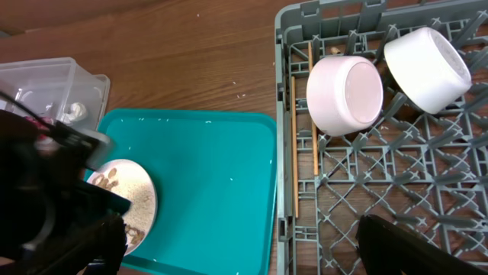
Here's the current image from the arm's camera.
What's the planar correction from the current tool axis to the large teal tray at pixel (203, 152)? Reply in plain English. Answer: It's 7.6 centimetres left and 15.6 centimetres down.
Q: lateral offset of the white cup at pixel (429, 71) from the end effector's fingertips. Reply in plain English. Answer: 22.4 centimetres right, more or less.
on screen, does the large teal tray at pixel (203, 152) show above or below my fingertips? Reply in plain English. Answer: In the 2D image, the large teal tray at pixel (203, 152) is above the fingertips.
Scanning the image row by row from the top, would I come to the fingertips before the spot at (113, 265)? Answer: Yes.
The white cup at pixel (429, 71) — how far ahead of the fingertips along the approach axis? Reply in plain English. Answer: 23.0 centimetres.
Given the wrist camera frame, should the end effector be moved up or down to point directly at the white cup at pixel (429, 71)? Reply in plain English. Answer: Up from the camera's view.
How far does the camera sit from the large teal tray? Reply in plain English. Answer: That's 48.0 centimetres.
